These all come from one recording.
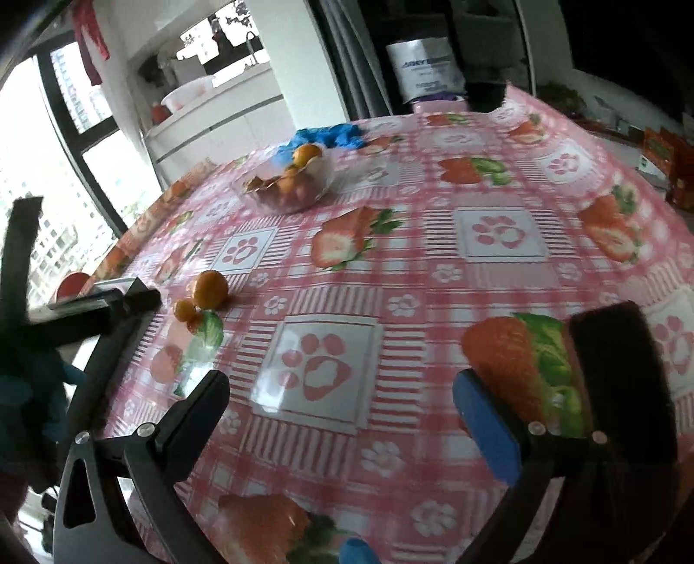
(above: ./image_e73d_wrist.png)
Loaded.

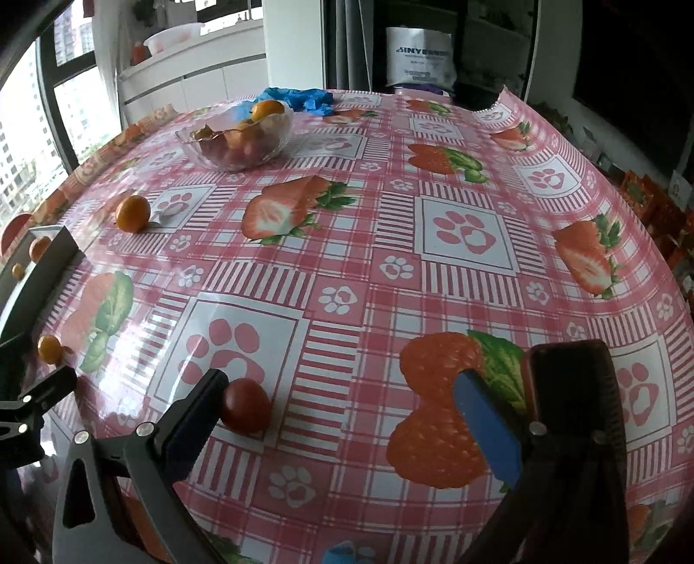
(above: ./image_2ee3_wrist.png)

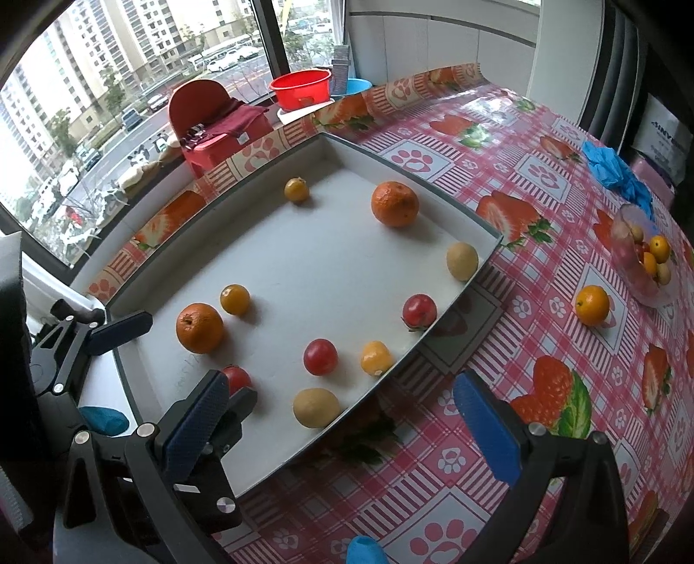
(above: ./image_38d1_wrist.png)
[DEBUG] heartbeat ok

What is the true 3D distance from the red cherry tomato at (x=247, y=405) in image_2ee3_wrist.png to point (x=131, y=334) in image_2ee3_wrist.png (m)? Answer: 0.100
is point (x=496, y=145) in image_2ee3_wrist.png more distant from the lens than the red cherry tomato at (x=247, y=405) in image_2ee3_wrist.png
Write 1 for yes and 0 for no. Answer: 1
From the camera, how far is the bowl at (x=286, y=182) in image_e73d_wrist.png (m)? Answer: 0.251
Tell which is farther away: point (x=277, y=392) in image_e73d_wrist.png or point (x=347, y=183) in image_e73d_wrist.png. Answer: point (x=347, y=183) in image_e73d_wrist.png
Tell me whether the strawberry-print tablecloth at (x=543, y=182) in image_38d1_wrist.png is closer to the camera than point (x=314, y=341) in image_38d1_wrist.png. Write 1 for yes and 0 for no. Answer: 0
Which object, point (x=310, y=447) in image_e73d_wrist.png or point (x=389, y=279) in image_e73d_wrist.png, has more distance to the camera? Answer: point (x=389, y=279) in image_e73d_wrist.png
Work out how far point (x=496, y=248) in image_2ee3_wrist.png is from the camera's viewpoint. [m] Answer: 0.161
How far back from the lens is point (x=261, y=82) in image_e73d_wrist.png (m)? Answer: 1.000
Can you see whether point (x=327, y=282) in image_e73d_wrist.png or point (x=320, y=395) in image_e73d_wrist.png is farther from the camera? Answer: point (x=327, y=282) in image_e73d_wrist.png
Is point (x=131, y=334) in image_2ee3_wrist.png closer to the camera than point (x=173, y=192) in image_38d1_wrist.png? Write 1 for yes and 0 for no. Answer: 1
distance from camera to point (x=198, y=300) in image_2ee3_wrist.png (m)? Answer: 0.139
